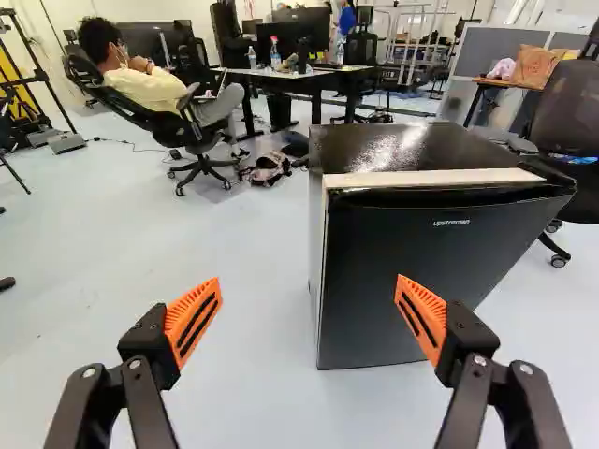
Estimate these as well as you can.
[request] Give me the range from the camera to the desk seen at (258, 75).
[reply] Around 161.7 centimeters.
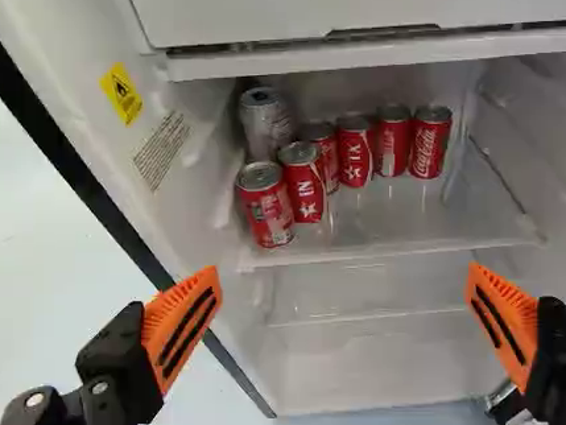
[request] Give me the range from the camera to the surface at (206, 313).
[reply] Around 17.8 centimeters.
